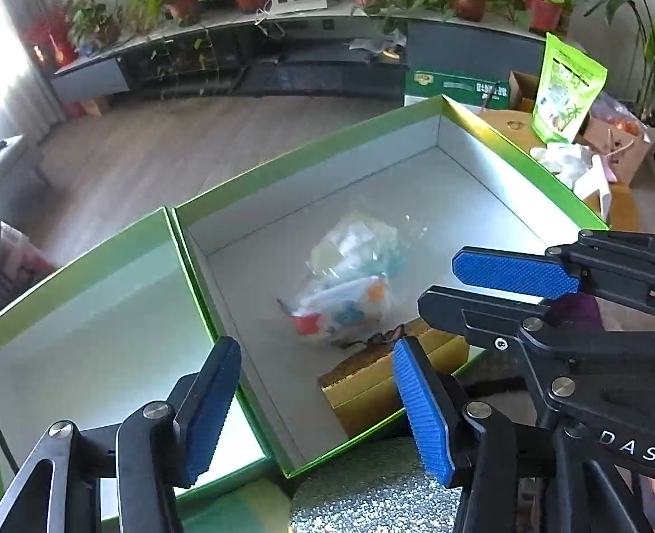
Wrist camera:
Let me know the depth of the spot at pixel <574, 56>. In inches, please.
About 15.2 inches

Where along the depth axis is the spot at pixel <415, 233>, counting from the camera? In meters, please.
About 0.299 meters

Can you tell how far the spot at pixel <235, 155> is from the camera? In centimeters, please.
About 125.3 centimeters

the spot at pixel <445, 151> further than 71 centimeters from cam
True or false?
False

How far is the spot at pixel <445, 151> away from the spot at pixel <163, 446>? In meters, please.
About 0.367 meters

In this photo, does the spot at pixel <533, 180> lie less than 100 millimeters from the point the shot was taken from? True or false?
False

